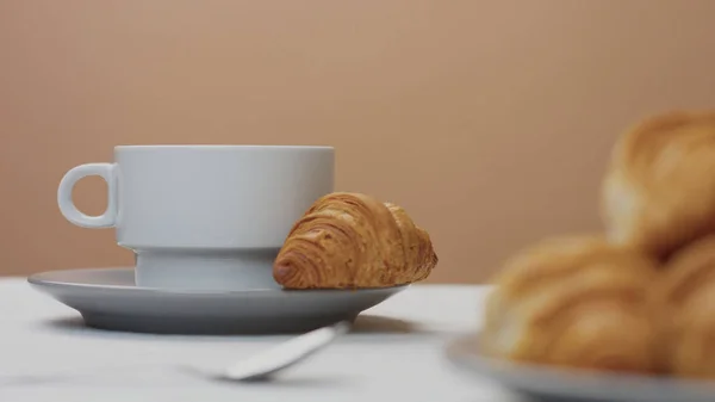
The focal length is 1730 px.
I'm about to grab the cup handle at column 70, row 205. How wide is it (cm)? Something like 2.6 cm.
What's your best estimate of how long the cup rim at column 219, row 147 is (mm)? Around 91 mm long.
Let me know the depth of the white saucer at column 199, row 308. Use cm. Roughly 66.8 cm.
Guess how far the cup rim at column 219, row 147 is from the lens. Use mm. Somewhere near 713 mm.
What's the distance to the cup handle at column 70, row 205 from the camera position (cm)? About 79.1 cm from the camera.
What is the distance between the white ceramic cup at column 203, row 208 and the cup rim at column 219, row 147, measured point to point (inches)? Somewhere around 1.1 in.
